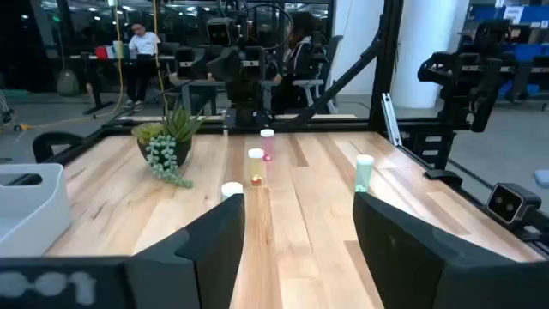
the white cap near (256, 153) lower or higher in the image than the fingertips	higher
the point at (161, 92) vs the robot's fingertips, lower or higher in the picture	higher
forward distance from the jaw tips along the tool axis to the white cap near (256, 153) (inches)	13.7
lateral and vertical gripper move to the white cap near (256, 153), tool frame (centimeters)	left 4.6 and down 9.9
